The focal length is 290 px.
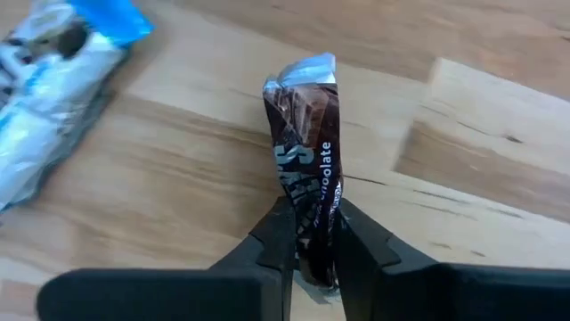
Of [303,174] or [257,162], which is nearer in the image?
[303,174]

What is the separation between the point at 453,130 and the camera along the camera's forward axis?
0.11 meters

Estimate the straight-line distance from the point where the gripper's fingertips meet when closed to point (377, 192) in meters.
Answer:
0.03

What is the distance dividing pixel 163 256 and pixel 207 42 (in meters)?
0.09

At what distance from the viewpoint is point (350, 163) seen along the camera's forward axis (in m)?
0.11

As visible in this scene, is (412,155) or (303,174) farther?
(412,155)

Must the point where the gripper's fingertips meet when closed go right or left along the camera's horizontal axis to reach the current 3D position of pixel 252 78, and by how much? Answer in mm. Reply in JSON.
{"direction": "left", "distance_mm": 22}

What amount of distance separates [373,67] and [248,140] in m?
0.05

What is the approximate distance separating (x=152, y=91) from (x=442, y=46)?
0.10 metres

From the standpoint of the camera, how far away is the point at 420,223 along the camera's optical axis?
0.385 ft

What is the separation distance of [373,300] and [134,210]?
0.09 meters

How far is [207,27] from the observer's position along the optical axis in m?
0.10

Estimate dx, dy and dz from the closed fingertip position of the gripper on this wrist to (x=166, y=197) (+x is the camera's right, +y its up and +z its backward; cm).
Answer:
(-5.7, 0.6, -0.2)

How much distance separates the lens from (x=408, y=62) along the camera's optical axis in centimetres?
10.1

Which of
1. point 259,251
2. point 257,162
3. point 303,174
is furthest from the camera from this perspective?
point 257,162

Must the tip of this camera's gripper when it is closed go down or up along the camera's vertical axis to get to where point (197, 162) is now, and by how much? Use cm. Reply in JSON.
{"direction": "up", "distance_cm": 1.9}

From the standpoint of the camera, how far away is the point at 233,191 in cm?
11.1

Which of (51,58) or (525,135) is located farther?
(525,135)

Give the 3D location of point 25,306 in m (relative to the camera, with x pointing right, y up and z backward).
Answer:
(-0.112, -0.061, -0.122)

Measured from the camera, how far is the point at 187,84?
3.96 inches

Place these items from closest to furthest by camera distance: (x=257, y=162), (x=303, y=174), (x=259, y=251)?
(x=259, y=251) → (x=303, y=174) → (x=257, y=162)

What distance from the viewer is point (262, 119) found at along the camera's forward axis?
104mm

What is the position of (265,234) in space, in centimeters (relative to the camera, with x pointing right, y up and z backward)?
(-0.5, -1.8, -7.5)

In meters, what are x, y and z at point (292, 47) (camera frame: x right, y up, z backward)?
(0.002, 0.039, -0.098)

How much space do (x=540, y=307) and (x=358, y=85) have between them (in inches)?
3.17

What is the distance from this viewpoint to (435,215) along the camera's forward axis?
117mm

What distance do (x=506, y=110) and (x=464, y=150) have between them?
0.02 m
